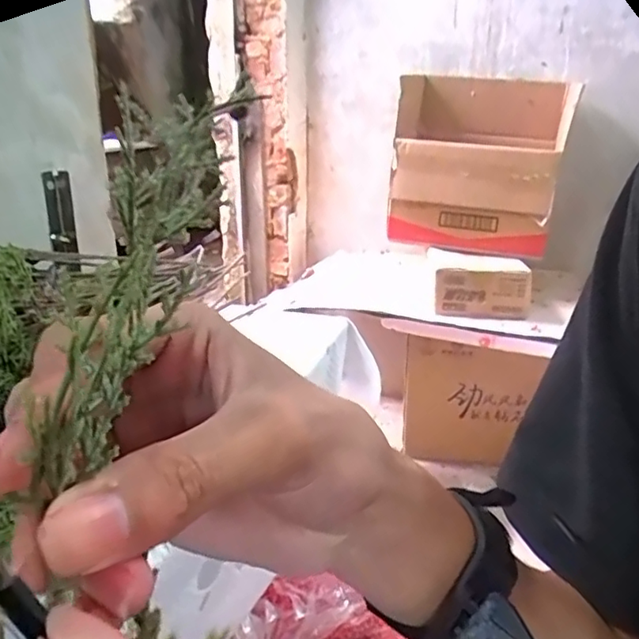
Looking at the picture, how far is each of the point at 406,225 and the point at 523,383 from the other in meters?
0.515

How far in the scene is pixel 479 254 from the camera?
4.897 ft

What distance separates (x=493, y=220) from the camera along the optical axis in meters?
1.454

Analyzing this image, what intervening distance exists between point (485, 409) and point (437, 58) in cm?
96.0

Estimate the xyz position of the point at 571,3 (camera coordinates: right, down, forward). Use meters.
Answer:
(0.639, -0.801, 1.501)

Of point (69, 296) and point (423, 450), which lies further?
point (423, 450)

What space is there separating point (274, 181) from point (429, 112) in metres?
0.486

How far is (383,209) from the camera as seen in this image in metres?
1.835

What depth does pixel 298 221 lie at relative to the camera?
1825mm

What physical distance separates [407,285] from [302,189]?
0.429 metres

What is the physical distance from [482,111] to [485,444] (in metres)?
0.905

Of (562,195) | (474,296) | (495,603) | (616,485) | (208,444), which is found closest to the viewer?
(208,444)

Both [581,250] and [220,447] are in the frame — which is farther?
[581,250]

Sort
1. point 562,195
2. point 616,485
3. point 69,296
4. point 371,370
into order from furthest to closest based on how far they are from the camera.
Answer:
point 562,195 → point 371,370 → point 69,296 → point 616,485

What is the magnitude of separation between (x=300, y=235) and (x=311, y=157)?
0.768 feet

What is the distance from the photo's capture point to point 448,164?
57.37 inches

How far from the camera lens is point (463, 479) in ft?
5.376

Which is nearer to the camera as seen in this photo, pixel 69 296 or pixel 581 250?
pixel 69 296

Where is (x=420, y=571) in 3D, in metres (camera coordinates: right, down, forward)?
(0.037, 0.093, 0.219)

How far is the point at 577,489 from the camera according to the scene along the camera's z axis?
1.025ft

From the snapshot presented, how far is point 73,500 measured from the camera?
0.115 m

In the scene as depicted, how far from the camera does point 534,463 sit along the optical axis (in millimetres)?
350

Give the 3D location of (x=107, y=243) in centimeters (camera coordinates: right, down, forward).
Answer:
(-36.2, -12.9, 100.9)
